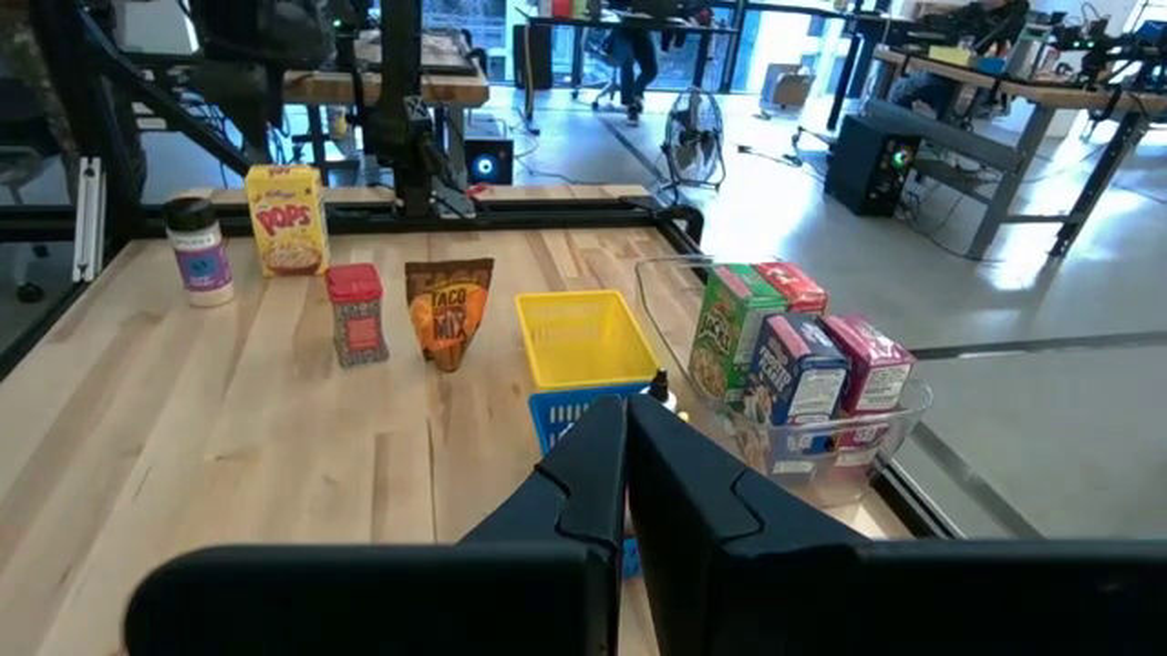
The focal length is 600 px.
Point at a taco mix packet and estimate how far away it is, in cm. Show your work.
Position in the image: (447, 285)
Edge pixels: (411, 318), (484, 314)
Span in the image = √((484 − 411)² + (318 − 314)²) = 73 px
Real span ≈ 6.8 cm
Distance = focal length × real span / span in the image = 600 × 6.8 / 73 = 55.9 cm
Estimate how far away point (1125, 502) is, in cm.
167.2
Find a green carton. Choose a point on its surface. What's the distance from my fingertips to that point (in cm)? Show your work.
Where the fingertips would meet: at (638, 430), depth ≈ 10.9 cm
Green carton: at (743, 299), depth ≈ 49.6 cm
Ahead = object depth − fingertip depth = 49.6 − 10.9 = 38.7 cm
Right of the fingertips ≈ 12.5 cm
Down from the fingertips ≈ -4.3 cm
Straight-line distance = √(ahead² + right² + down²) = √(38.7² + 12.5² + (-4.3)²) = 40.9 cm
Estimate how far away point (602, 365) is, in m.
0.615
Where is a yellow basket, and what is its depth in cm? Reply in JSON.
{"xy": [586, 343], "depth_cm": 63.2}
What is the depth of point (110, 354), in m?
0.560
